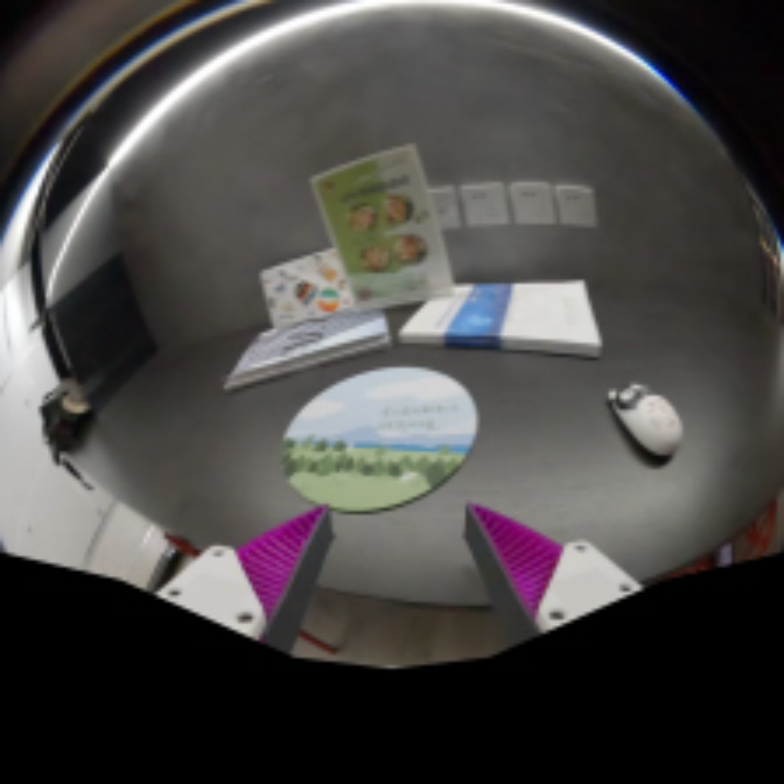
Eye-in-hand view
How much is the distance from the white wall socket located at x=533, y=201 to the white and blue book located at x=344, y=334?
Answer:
47.1 cm
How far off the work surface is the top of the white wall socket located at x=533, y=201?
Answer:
23.4 cm
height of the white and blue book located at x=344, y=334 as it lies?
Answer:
2.5 cm
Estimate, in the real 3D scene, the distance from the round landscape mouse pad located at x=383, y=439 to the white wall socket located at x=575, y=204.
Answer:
60.3 cm
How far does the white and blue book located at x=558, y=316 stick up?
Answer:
3.5 cm
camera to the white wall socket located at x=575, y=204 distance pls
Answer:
45.6 cm
